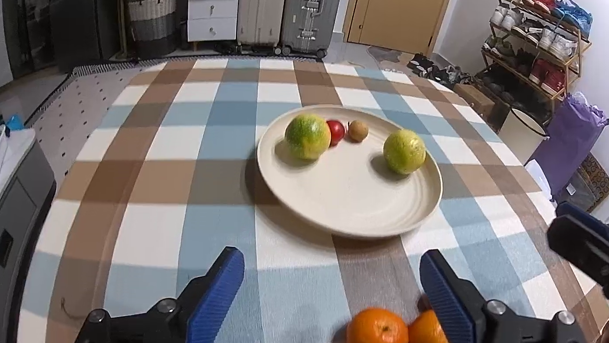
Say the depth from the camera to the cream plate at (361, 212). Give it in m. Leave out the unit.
0.258

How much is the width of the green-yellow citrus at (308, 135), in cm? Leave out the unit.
4.6

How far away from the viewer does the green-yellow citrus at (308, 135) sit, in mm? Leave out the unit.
264

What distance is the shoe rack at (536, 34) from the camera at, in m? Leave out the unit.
1.085

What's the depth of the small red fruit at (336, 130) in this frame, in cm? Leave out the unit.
31.1

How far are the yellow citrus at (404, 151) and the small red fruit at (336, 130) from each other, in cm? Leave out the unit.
8.3

